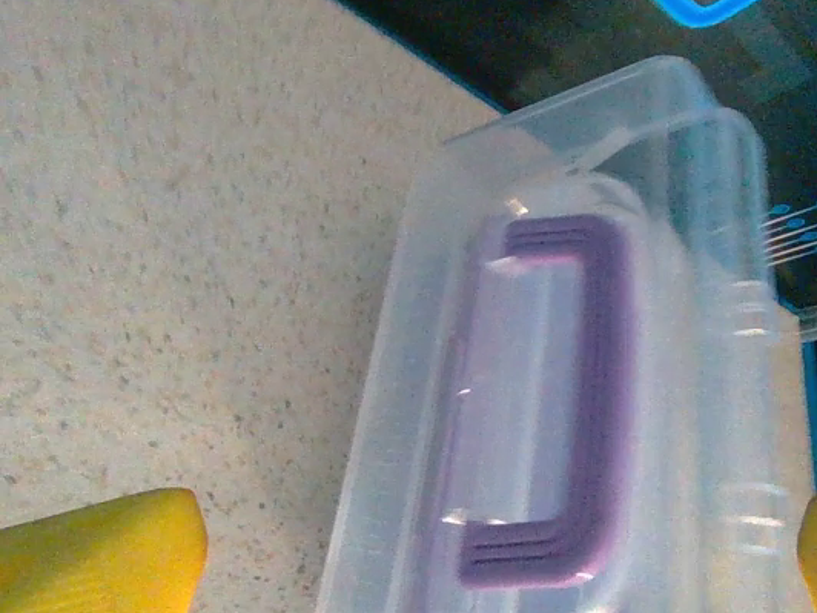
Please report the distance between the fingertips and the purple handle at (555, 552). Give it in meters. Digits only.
0.092

